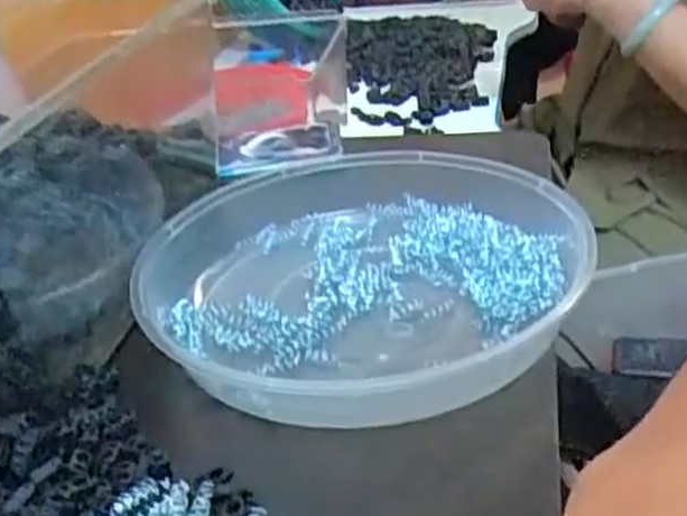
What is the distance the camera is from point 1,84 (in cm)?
63.1

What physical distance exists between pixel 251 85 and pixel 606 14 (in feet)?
1.329

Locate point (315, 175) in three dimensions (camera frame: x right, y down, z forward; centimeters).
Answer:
(-1.8, -5.3, 54.0)

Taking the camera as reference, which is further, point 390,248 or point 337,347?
point 390,248

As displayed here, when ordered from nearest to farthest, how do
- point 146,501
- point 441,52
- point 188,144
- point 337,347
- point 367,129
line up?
1. point 146,501
2. point 337,347
3. point 188,144
4. point 367,129
5. point 441,52

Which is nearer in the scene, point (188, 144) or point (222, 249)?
point (222, 249)

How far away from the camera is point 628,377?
65.2cm

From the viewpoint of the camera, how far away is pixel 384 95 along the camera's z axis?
105.5 cm

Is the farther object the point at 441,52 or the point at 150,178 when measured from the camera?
the point at 441,52

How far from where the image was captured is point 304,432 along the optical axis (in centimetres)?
36.6

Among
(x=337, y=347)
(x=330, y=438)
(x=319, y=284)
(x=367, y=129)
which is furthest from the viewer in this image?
(x=367, y=129)

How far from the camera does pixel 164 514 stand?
0.314 m

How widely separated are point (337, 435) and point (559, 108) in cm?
88.5

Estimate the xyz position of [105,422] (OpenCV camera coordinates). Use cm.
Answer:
(-10.8, 7.5, 38.2)

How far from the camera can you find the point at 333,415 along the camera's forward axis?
14.56 inches

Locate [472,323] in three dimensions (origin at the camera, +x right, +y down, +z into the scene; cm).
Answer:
(6.5, 3.3, 41.9)

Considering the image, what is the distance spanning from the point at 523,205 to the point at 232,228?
0.191 meters

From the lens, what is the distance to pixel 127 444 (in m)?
0.366

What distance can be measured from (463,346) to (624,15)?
0.610 m

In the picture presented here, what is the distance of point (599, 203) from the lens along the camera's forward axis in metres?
0.938

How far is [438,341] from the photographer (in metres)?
0.411

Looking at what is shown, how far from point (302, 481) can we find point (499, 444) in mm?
84
